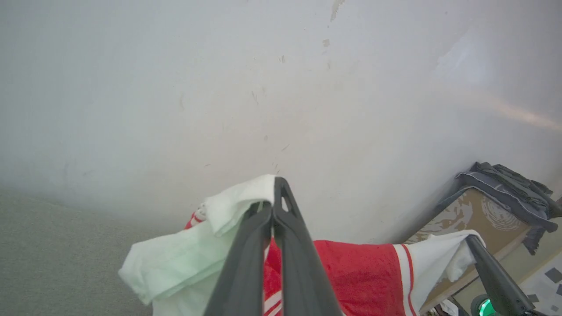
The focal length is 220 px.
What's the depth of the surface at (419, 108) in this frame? approx. 64.9 cm
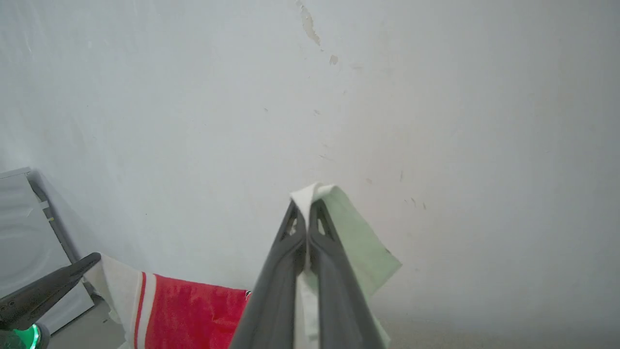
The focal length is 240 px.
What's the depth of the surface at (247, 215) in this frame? approx. 67.5 cm
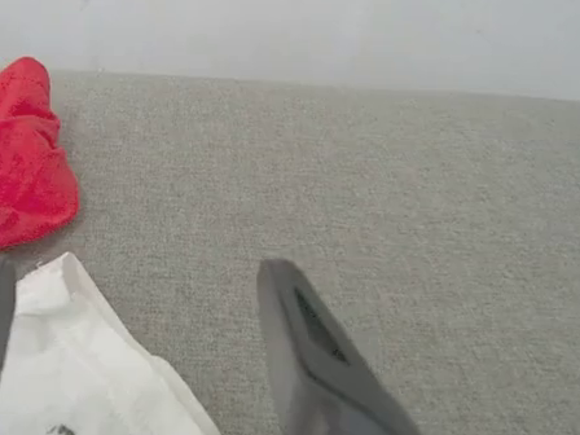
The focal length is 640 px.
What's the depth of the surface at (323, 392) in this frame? approx. 8.5 cm
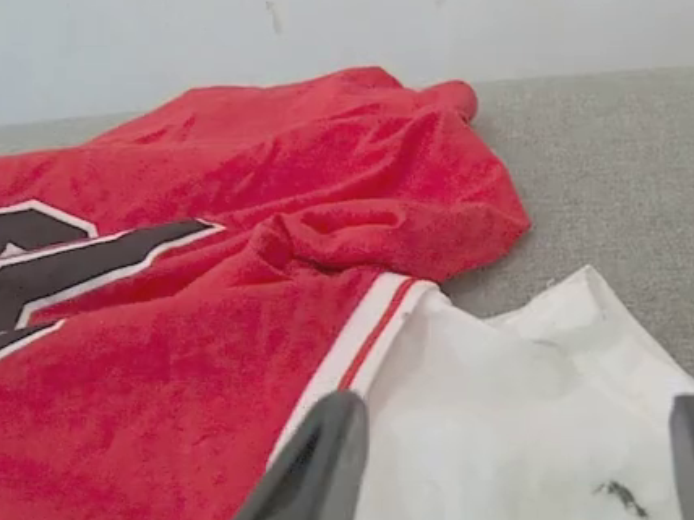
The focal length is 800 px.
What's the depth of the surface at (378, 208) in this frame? approx. 23.5 cm
